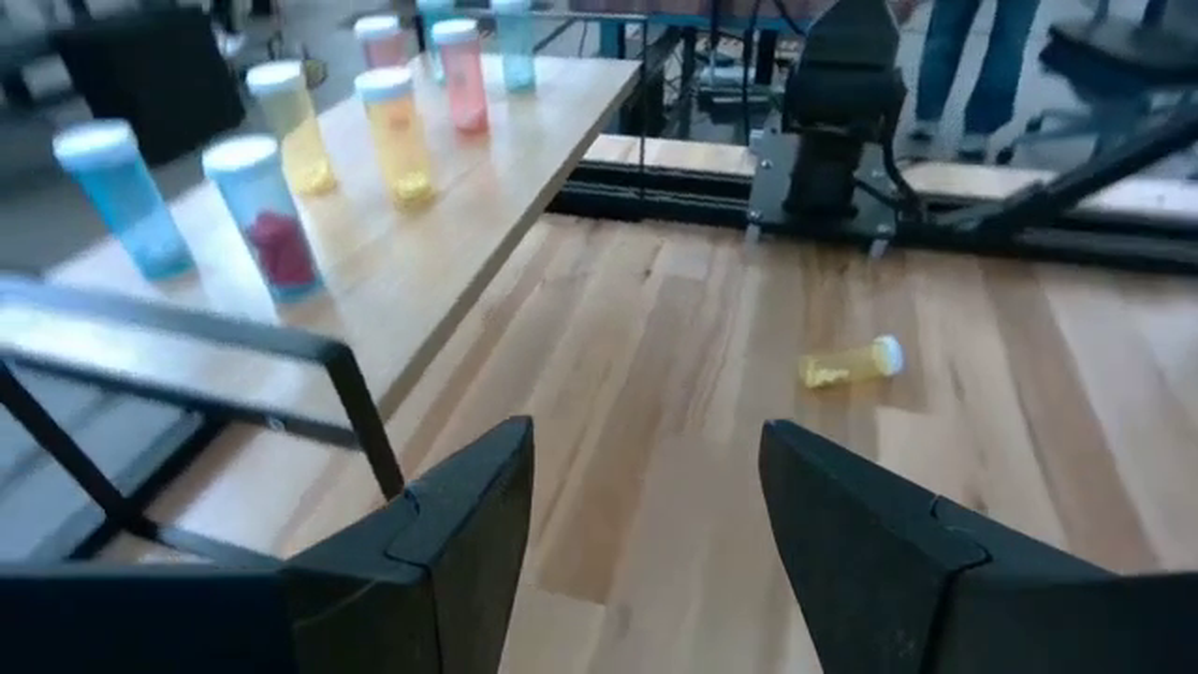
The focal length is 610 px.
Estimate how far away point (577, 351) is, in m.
0.433
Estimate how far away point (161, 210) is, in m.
0.260
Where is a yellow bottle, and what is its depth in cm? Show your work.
Location: (276, 83)
Edge pixels: (273, 134), (316, 121)
Apparent span = sqrt((316 - 273)^2 + (134 - 121)^2) = 45 px
Real span ≈ 2.2 cm
Depth = focal length * real span / apparent span = 610 * 2.2 / 45 = 29.8 cm
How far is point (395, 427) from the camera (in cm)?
38.4
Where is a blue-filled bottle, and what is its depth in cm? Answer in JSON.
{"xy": [98, 152], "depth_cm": 23.3}
